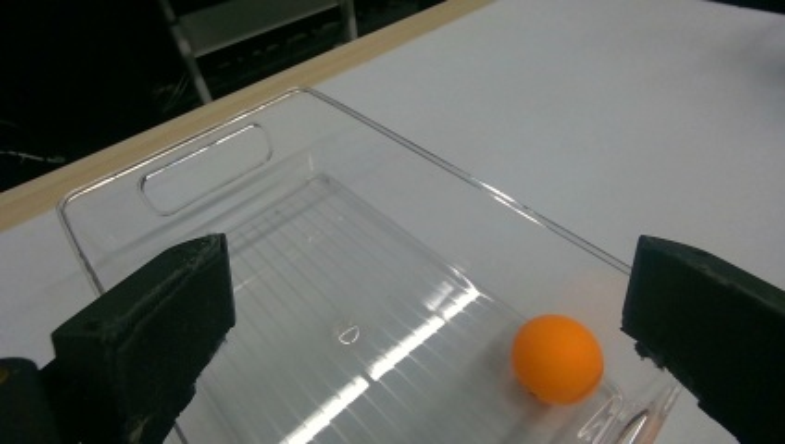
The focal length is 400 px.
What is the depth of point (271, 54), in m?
2.011
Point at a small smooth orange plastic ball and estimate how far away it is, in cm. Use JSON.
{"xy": [558, 352], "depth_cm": 17.8}
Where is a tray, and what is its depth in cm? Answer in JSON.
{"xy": [397, 263], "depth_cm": 26.4}
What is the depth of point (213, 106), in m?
0.458
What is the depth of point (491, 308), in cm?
23.9
